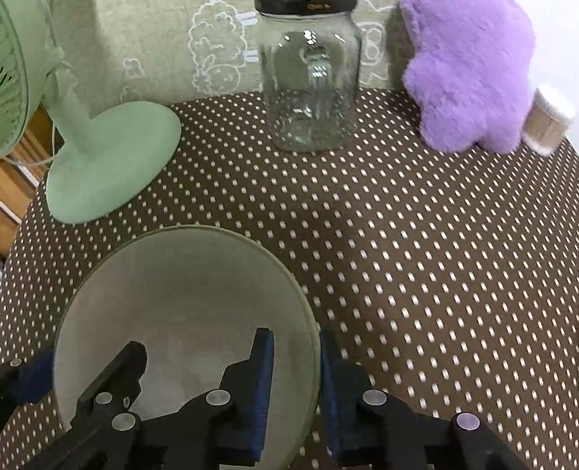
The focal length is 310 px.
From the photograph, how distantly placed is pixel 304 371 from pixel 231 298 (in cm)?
5.3

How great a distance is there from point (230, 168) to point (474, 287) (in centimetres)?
21.6

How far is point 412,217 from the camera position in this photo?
220 millimetres

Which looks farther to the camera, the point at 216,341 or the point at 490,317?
the point at 490,317

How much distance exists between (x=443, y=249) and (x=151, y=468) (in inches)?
8.47

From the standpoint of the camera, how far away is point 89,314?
0.12 metres

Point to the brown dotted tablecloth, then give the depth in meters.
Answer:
(419,244), 0.207 meters

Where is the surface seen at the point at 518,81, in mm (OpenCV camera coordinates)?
(198, -140, 187)

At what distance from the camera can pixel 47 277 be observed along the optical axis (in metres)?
0.21

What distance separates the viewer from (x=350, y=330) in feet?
0.58

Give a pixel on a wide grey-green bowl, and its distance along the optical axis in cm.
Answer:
(187, 299), 14.4 cm

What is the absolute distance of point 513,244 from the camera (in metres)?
0.20

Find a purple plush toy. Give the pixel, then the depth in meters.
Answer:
(469, 55), 0.187 meters

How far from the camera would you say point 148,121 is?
11.01 inches

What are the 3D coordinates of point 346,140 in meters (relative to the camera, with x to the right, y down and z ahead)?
(0.049, -0.084, 0.258)

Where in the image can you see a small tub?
(548, 120)

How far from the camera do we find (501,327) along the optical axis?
0.550ft

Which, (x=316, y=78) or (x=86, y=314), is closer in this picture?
(x=86, y=314)

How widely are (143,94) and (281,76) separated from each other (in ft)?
0.74

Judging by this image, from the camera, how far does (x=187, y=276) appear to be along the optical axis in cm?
14.1

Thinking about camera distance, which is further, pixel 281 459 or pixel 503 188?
pixel 503 188

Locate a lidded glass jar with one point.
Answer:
[310,80]
